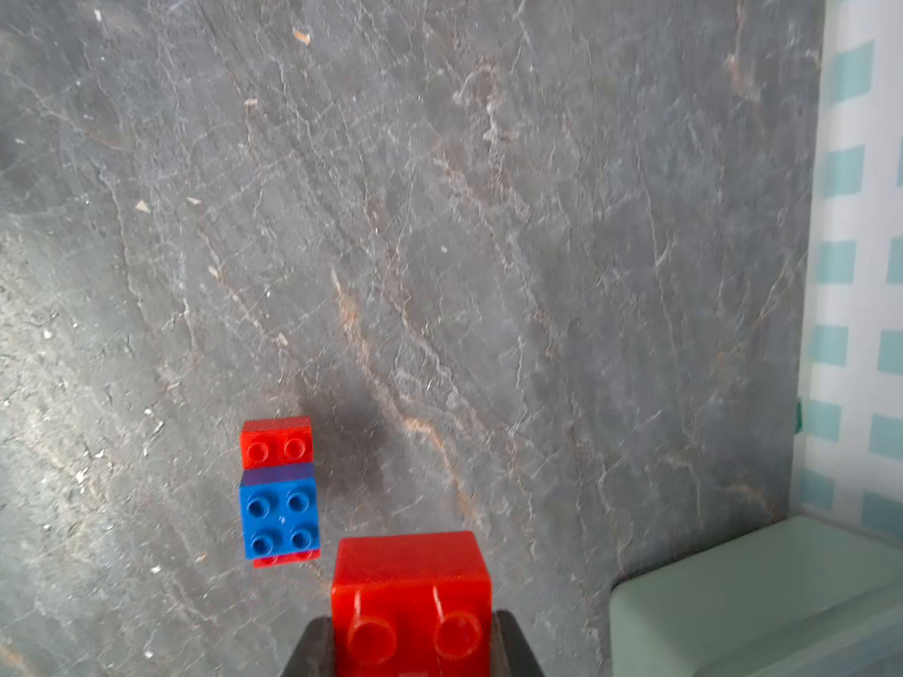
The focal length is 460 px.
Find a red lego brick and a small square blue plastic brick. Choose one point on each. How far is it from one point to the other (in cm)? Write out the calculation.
Red lego brick: pixel (276, 439), depth ≈ 22.1 cm
Small square blue plastic brick: pixel (276, 493), depth ≈ 21.0 cm
Difference in the image plane ≈ 2.2 cm
Depth difference = 22.1 − 21.0 = 1.1 cm
Straight-line distance = √(difference in the image plane² + depth difference²) = √(2.2² + 1.1²) = 2.5 cm
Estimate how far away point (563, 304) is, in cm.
29.4
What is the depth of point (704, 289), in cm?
31.8
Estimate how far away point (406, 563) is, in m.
0.093
